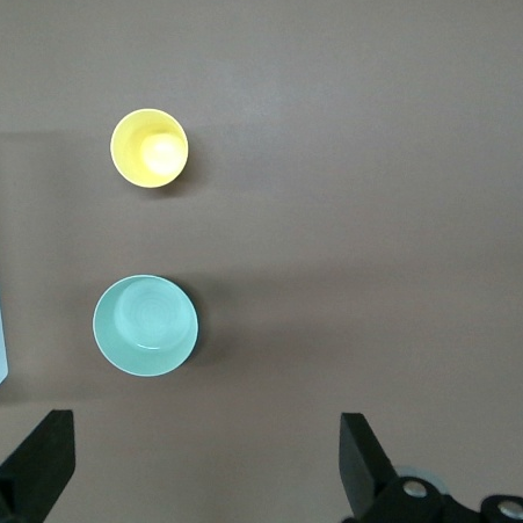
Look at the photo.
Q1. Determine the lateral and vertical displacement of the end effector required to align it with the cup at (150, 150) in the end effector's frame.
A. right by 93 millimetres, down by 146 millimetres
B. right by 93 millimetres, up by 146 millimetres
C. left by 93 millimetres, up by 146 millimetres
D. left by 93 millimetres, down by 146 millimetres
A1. C.

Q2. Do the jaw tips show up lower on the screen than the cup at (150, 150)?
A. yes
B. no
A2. A.

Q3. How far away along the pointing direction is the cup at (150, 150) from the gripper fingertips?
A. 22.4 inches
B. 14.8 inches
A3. B.

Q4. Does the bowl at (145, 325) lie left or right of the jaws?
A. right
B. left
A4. B.

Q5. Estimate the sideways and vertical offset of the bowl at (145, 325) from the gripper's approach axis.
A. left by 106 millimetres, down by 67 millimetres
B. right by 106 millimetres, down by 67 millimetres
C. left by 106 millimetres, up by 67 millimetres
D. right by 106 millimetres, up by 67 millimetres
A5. A.

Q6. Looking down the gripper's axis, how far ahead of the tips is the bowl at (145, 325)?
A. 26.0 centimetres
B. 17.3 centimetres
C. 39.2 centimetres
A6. C.

